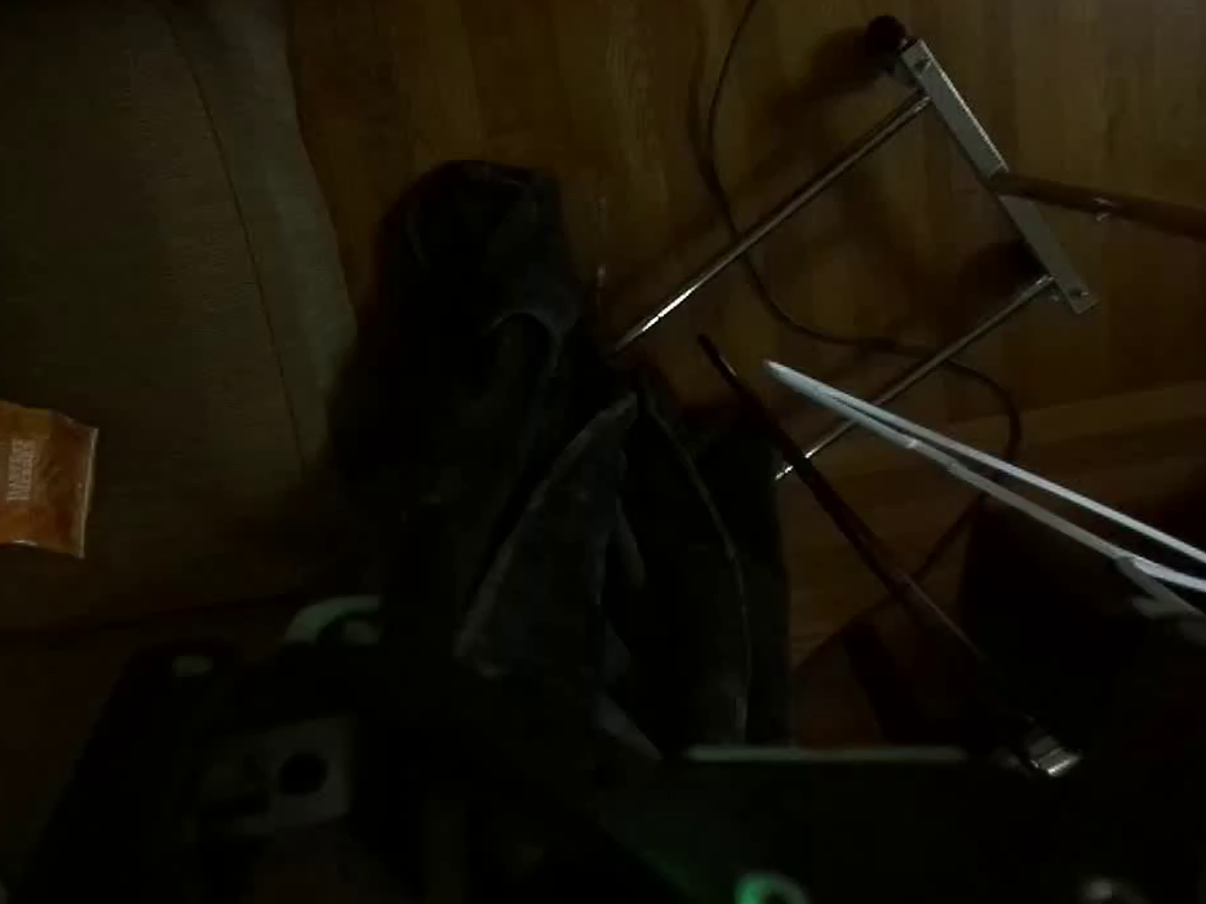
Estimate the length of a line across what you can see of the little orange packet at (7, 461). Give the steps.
True size ≈ 12.4 cm
Endpoints: (0, 545), (12, 403)
Size in the image = √((12 - 0)² + (545 - 403)²) = 143 px
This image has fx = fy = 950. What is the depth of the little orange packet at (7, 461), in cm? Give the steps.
Depth = focal length · true size / size in the image = 950 · 12.4 / 143 = 82.4 cm
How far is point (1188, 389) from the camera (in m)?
1.207
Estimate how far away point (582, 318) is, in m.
1.173
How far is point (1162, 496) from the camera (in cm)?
125.0
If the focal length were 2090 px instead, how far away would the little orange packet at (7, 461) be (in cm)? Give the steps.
Depth = focal length · true size / size in the image = 2090 · 12.4 / 143 = 181.2 cm
